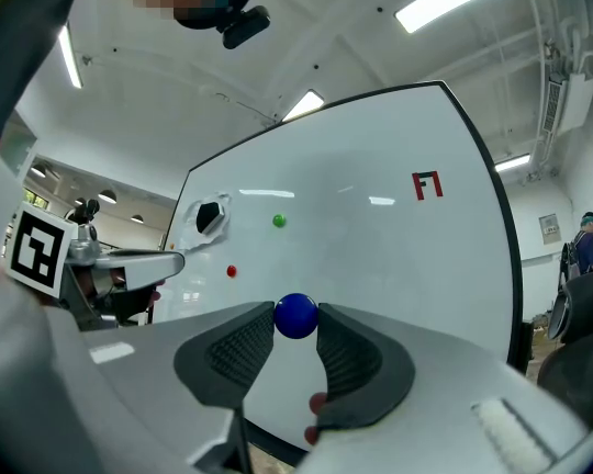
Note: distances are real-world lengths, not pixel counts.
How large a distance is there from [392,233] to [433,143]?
0.711 feet

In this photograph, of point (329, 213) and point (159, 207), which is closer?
point (329, 213)

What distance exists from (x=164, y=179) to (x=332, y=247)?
3661 millimetres

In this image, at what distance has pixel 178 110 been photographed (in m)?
1.957

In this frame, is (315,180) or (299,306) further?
(315,180)

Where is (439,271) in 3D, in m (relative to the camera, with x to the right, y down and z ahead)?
(0.223, 0.058, 0.211)

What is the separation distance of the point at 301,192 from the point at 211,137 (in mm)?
3192

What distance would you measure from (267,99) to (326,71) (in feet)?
3.376

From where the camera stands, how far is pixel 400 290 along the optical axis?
0.775ft

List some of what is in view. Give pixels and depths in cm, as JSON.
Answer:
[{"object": "green magnet", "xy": [279, 222], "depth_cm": 38.0}, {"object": "round blue magnet", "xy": [298, 315], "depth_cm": 11.0}, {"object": "red magnet", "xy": [233, 271], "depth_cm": 42.1}]

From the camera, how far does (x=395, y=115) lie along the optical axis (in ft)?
0.995

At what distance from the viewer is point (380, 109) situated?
0.328m

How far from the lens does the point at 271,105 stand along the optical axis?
2230 millimetres

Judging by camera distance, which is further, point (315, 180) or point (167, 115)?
point (167, 115)

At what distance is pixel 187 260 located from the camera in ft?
1.863

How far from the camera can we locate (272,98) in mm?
2094

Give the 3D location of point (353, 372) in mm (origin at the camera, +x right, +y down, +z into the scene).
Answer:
(29, 71, 72)

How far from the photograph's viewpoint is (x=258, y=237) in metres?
0.411
